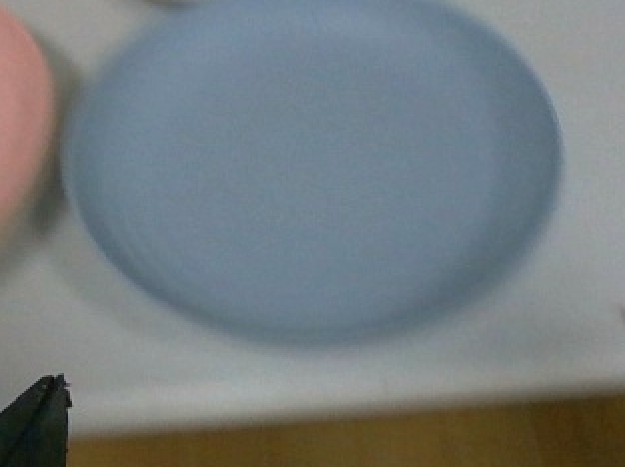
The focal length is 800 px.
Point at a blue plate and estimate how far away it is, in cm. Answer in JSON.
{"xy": [316, 162], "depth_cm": 41.4}
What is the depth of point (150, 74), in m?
0.423
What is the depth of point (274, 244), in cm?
37.7
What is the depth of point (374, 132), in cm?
42.5
